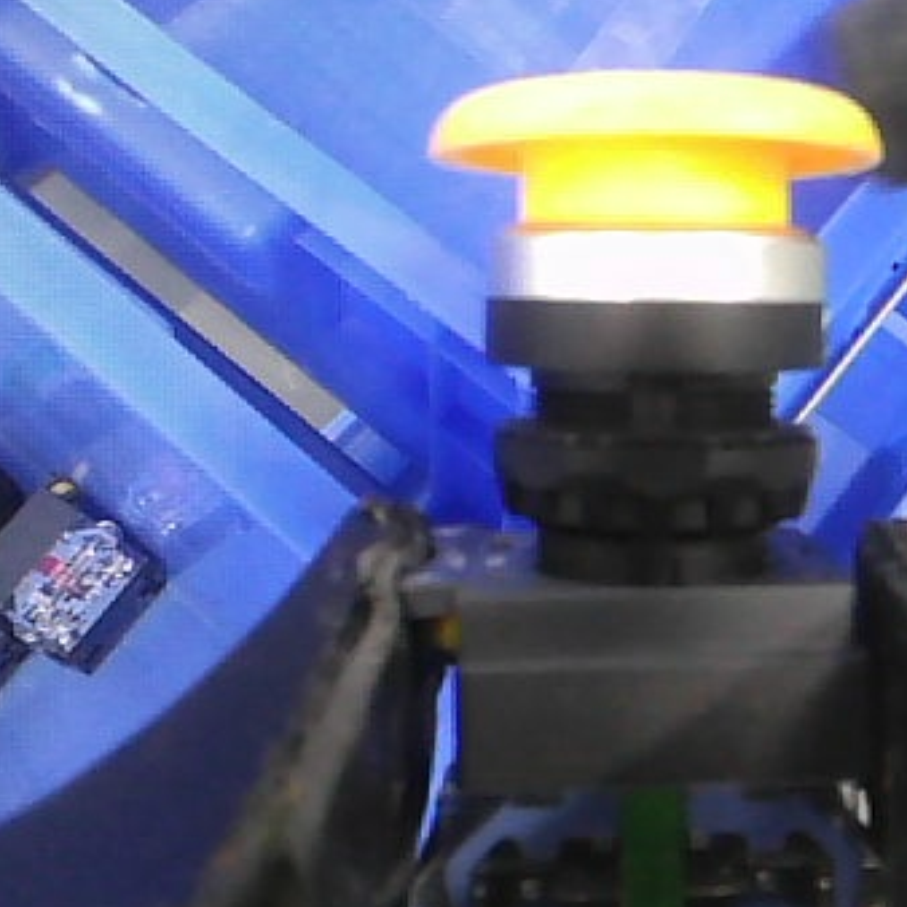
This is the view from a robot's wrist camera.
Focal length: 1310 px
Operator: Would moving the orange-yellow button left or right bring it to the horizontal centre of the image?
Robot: left
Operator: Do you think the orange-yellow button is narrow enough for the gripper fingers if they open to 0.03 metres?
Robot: yes
